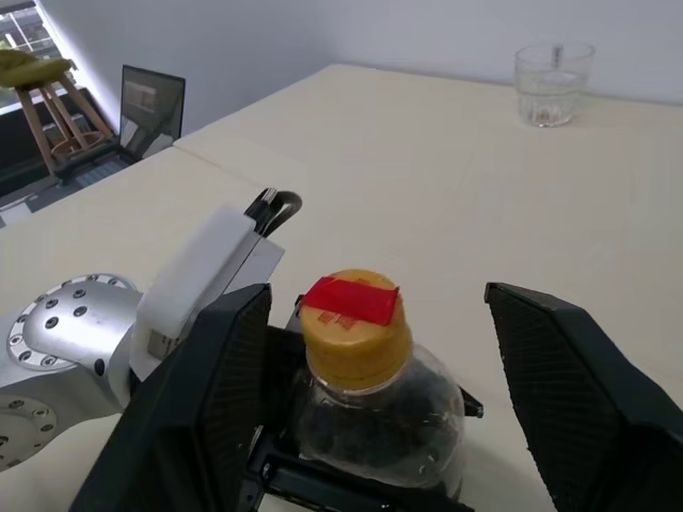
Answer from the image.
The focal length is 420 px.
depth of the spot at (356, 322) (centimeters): 10
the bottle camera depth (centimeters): 12
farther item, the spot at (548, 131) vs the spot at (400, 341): spot at (548, 131)
